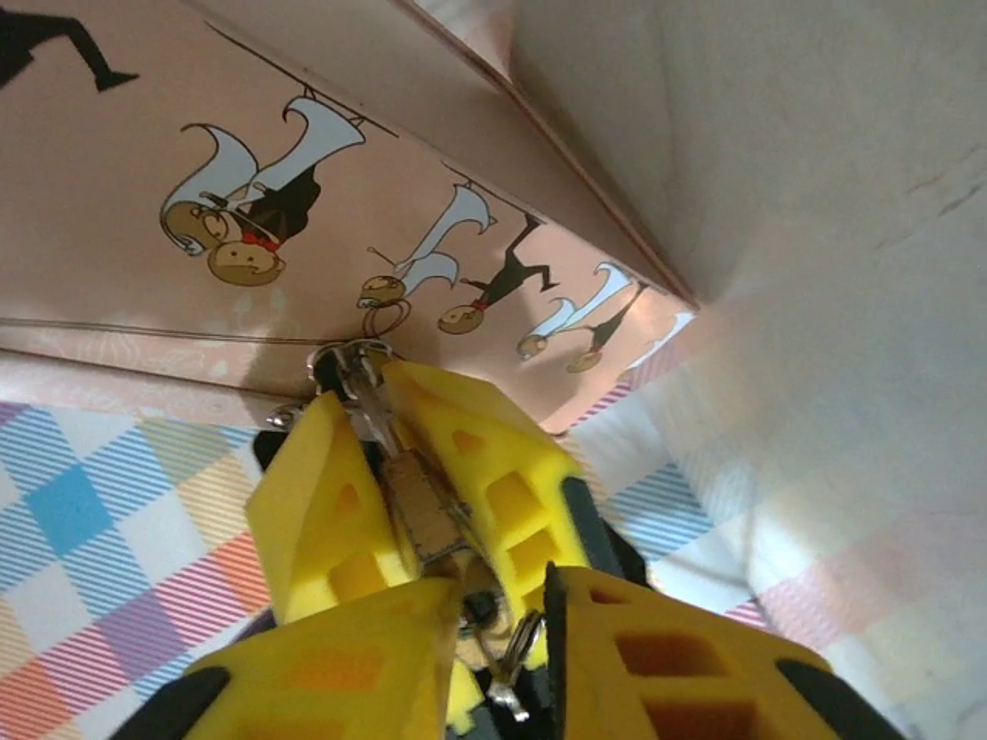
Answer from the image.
**From the wrist camera view, is the silver shackle seen at [347, 370] on the gripper's left side?**
yes

**Tell me the along-axis distance from the gripper's tips to the padlock seen at [424, 509]. I need it in mm. Roughly is fine. Leave out the unit.**
11

**alignment move for the key seen at [481, 605]? I need it in mm. Roughly is fine. Leave out the unit. Count right and up as positive.**
[-2, -4]

**Calculate the end-effector-frame translation, excluding approach, that aligns the gripper with the padlock seen at [424, 509]. I need it in mm. Roughly is fine. Leave out the unit. Use signs: + is right and up.**
[-12, +9]

**Tool tip moves 100 millimetres along its heading. Still short of the silver shackle seen at [347, 370] afterwards?**
no

